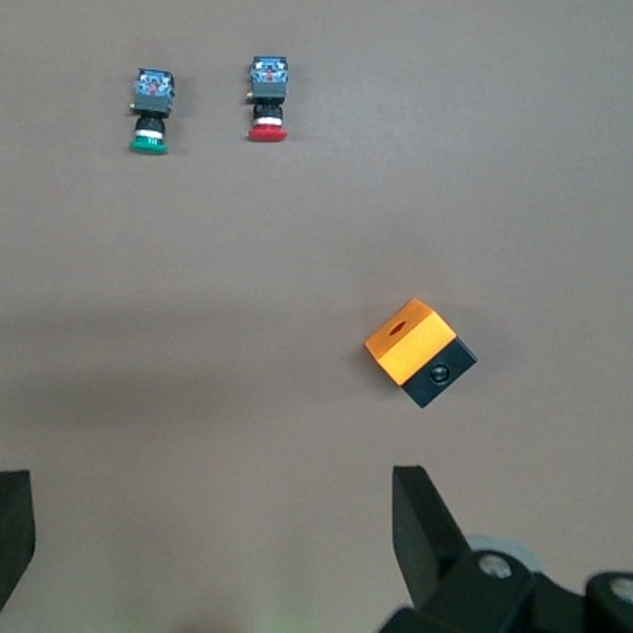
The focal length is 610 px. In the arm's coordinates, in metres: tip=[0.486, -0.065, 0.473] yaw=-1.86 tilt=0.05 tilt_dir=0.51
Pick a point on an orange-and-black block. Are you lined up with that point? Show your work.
Orange-and-black block: pixel (416, 347)
Where the gripper would land: (254, 274)
Error right in the image ≈ 0.154 m
Error up in the image ≈ -0.061 m
Image right, in the arm's axes = (cos(yaw), sin(yaw)) = (cos(-1.86), sin(-1.86)) = (-0.285, -0.958)
Image up, in the arm's axes = (-sin(yaw), cos(yaw)) = (0.958, -0.285)
Move = error right × image right + error up × image up = 0.154 × (-0.285, -0.958) + (-0.061) × (0.958, -0.285) = (-0.102, -0.130) m
Goal = tip + move = (0.486, -0.065) + (-0.102, -0.130) = (0.384, -0.195) m
Length of the move = √((-0.102)² + (-0.130)²) = 0.165 m
Lined up (within 0.02 m)? 0.165 ≥ 0.02, so no
